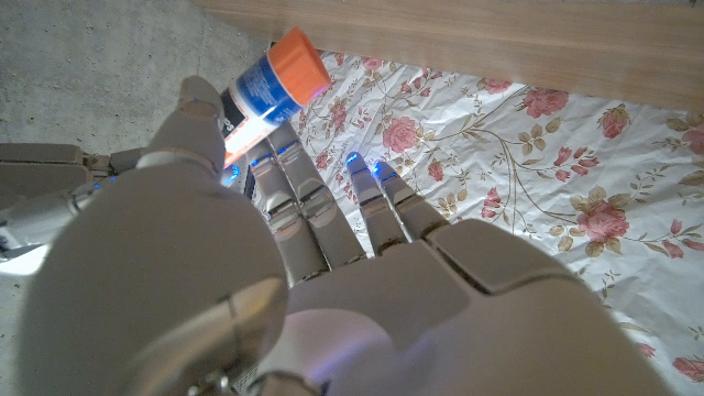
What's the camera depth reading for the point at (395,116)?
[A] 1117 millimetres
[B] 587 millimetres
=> B
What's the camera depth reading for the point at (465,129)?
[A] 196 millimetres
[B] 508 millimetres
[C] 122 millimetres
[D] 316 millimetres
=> B
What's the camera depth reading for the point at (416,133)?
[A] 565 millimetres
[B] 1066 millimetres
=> A
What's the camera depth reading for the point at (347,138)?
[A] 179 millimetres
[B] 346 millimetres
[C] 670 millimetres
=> C
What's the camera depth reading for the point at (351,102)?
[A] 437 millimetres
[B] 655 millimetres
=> B
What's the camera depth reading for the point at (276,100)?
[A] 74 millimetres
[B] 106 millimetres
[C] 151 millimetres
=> B
